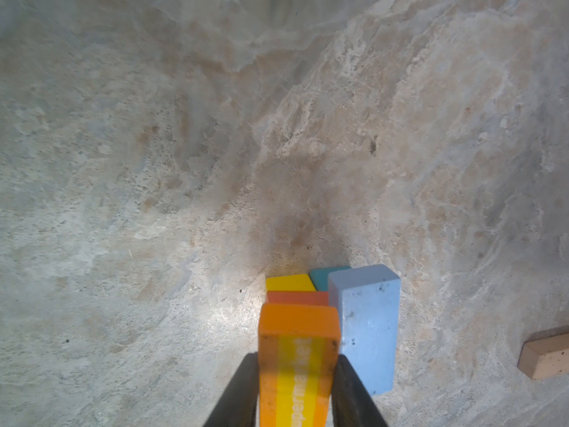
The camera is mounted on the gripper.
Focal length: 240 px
**Question:** depth of pixel [259, 158]
1. 27.4cm
2. 7.1cm
3. 53.7cm
4. 13.9cm
**Answer:** 4

**Question:** Find the distance between pixel [63, 342] and the camera.
1. 14.5cm
2. 4.0cm
3. 9.5cm
4. 6.2cm
**Answer:** 1

**Question:** farther from camera: pixel [462, 184] than pixel [104, 130]?
1. Yes
2. No
**Answer:** 1

**Question:** Estimate how far pixel [462, 184] lies from pixel [259, 158] in the physical scene.
1. 14.1cm
2. 8.3cm
**Answer:** 1

**Question:** From where the camera sits, does pixel [58, 375] lie nearer than pixel [250, 30]?
1. No
2. Yes
**Answer:** 1

**Question:** What distance separates pixel [388, 49] from the camera?
1. 28.5cm
2. 13.7cm
3. 6.6cm
**Answer:** 2

**Question:** distance pixel [250, 30] and pixel [58, 375]
1. 10.4cm
2. 7.1cm
3. 15.2cm
4. 22.2cm
**Answer:** 4

